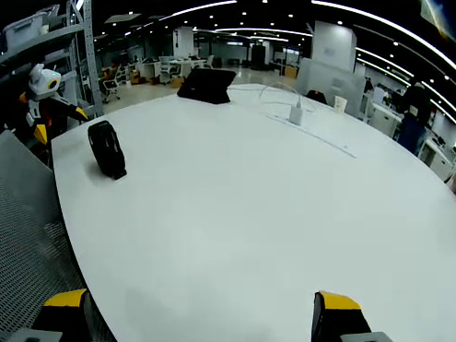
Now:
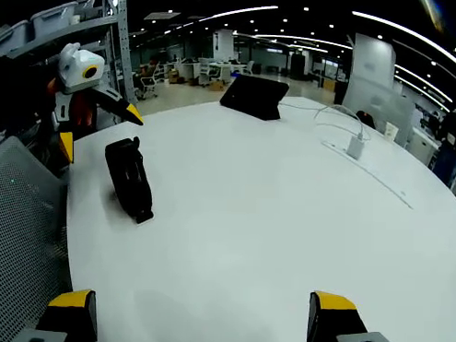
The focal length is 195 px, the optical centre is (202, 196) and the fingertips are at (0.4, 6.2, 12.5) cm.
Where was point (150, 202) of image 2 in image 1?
[124, 165]
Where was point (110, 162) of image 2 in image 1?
[92, 139]
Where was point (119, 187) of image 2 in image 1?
[99, 157]
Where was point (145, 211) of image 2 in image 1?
[120, 171]
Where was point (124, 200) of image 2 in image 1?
[104, 166]
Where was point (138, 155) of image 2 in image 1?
[113, 131]
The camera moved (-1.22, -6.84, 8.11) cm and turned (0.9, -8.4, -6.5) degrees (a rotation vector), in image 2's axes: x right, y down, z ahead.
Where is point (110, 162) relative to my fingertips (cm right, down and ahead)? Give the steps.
In image 1: (92, 139)
Lens distortion: too large to triangulate
Estimated depth ≈ 23.9 cm
Right of the camera ≈ -12.5 cm
Down from the camera ≈ -4.5 cm
Offset = (right, down, depth) - fingertips = (-12.5, -4.5, 23.9) - (0.4, 6.2, 12.5) = (-12.9, -10.7, 11.4) cm
Between the fingers? no
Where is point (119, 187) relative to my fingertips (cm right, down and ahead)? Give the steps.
In image 1: (99, 157)
Lens distortion: too large to triangulate
Estimated depth ≈ 24.4 cm
Right of the camera ≈ -11.2 cm
Down from the camera ≈ -1.1 cm
Offset = (right, down, depth) - fingertips = (-11.2, -1.1, 24.4) - (0.4, 6.2, 12.5) = (-11.6, -7.3, 11.9) cm
Between the fingers? no
